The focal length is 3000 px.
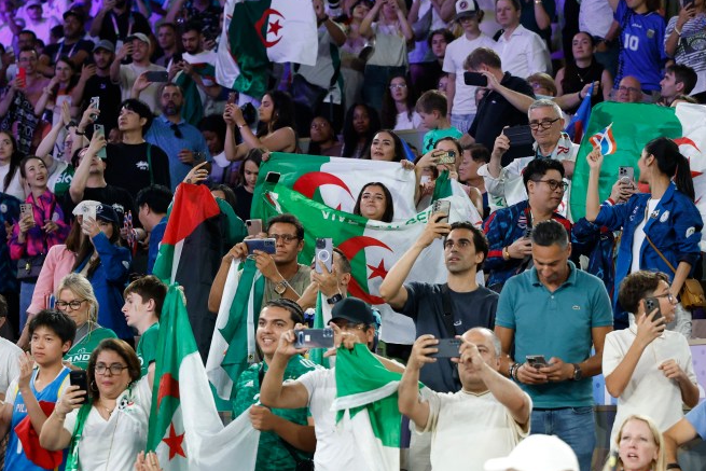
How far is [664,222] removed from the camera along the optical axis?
17.4 m

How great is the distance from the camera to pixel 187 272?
19.6m

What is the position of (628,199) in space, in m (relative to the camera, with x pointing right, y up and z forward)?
(1.71, 0.22, 18.54)

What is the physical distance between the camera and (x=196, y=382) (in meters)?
16.8

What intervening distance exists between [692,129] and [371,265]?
2.51 metres

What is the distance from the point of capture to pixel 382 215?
19.8 meters

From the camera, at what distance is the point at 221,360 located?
18178mm

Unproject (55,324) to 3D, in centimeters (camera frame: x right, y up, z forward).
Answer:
(-175, -53, 1768)

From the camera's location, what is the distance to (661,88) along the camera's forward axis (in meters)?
23.3

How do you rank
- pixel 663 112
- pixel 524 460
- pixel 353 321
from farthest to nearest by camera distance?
pixel 663 112
pixel 353 321
pixel 524 460

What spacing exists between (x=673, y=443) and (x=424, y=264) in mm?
5508

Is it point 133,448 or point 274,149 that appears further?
point 274,149

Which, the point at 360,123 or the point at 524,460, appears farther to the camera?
the point at 360,123

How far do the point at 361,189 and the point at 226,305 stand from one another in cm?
307

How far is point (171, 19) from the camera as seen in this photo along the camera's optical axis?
31.9 meters

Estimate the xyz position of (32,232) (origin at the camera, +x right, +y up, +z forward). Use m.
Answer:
(-2.48, 0.03, 23.26)

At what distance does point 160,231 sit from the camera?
21.1 metres

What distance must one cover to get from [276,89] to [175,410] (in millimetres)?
10851

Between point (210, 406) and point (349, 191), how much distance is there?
4.80 metres

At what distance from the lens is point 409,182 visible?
2084 cm

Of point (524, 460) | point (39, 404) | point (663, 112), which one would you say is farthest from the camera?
point (663, 112)

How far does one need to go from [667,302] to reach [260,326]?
2155 mm

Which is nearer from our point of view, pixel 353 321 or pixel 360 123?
pixel 353 321
